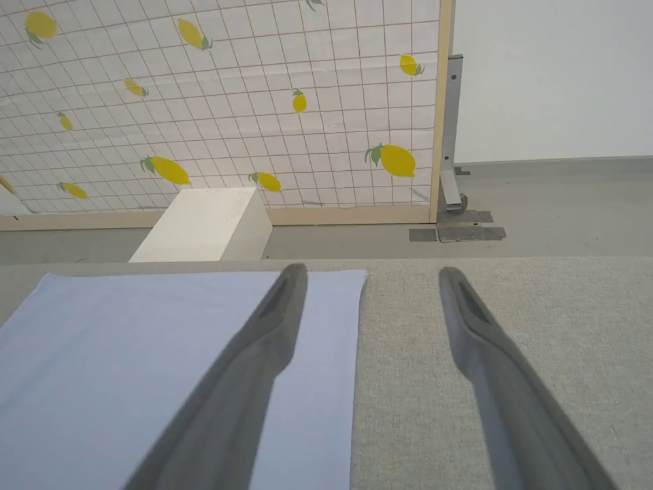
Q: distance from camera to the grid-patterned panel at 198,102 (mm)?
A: 706 mm or so.
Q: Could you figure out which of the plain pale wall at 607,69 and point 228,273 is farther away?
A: The plain pale wall at 607,69 is the farther one.
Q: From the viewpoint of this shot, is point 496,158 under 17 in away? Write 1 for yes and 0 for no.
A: 0
